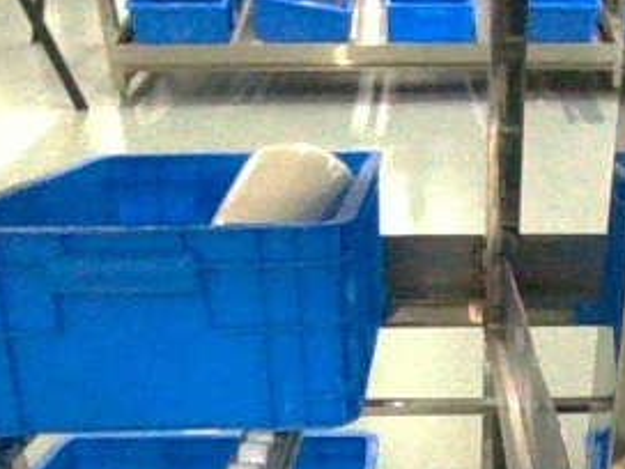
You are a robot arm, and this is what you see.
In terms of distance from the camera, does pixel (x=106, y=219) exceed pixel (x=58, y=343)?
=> yep
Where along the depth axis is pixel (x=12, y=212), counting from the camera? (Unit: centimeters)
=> Roughly 90.6 cm.
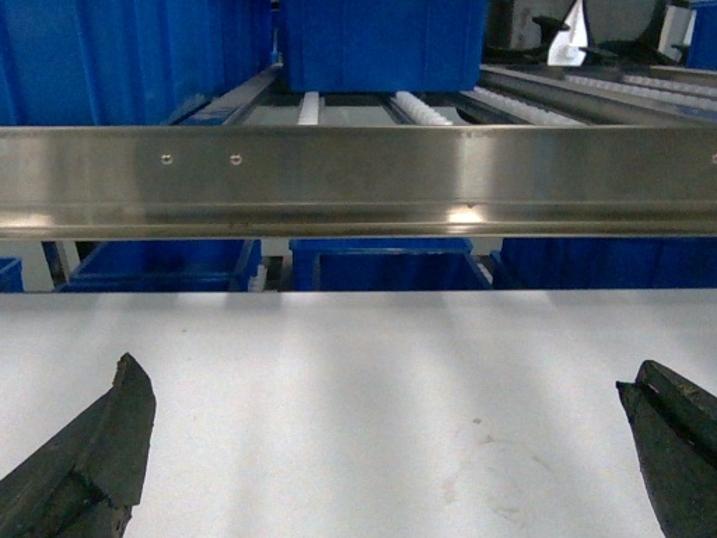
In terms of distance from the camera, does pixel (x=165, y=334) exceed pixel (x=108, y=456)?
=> yep
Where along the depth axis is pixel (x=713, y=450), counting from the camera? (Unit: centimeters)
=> Roughly 8.1 cm.
